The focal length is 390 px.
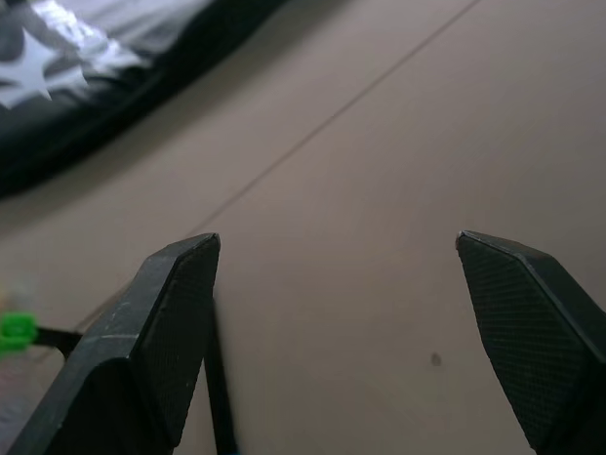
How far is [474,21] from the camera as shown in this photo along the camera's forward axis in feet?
1.110

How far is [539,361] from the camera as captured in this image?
68 millimetres

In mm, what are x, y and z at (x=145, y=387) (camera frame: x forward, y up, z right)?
(61, -26, -25)

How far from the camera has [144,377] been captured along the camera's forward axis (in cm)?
6.0

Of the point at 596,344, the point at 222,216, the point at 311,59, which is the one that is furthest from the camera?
the point at 311,59

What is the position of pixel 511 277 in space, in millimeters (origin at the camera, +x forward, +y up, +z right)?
(77, -10, 42)

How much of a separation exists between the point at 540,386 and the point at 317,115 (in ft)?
0.851

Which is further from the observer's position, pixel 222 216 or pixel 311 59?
pixel 311 59

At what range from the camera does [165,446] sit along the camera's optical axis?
2.59 inches

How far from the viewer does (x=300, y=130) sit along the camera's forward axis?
0.291m

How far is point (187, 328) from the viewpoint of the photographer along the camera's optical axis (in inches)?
2.99

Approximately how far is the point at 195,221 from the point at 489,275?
204 millimetres

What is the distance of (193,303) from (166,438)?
0.025 meters

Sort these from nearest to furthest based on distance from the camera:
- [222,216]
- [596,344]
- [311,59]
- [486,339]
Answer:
[596,344], [486,339], [222,216], [311,59]

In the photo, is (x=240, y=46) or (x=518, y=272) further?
(x=240, y=46)

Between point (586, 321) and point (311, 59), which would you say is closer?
point (586, 321)

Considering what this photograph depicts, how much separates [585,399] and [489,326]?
0.028m

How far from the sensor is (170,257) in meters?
0.076

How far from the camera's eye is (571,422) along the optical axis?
6.2 cm

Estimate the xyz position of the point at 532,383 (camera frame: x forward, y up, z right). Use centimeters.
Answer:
(7.0, -2.9, 4.2)

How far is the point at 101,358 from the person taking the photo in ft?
0.186
